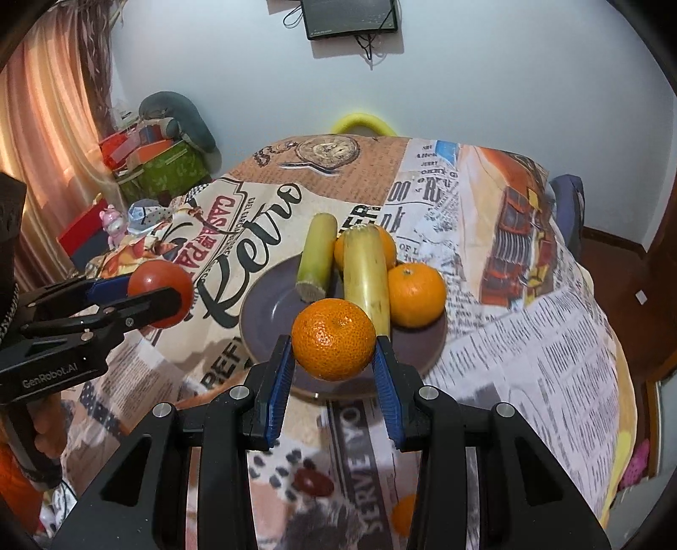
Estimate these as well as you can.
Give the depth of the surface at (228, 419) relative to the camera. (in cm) 6.1 cm.
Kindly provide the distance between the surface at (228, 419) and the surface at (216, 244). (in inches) 14.2 in.
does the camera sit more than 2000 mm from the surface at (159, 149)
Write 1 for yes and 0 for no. 0
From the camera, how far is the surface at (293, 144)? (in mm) 499 mm.
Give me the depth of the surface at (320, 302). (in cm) 11.5 cm.
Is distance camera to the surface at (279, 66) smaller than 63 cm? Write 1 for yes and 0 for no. 0
